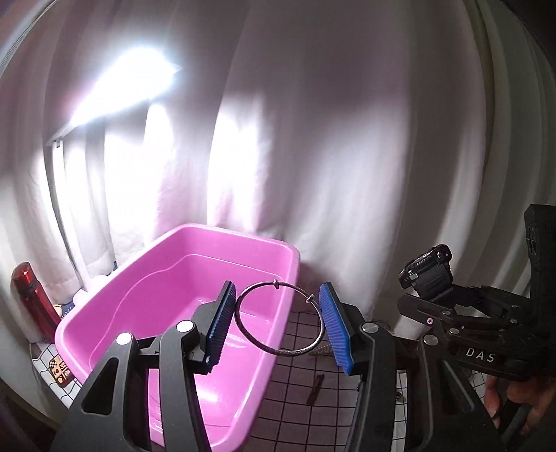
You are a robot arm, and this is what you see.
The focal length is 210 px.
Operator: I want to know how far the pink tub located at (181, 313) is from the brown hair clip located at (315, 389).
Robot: About 32.0 centimetres apart.
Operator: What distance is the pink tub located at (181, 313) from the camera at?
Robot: Estimated at 41.5 centimetres.
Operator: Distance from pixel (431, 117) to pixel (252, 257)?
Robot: ~43.3 centimetres
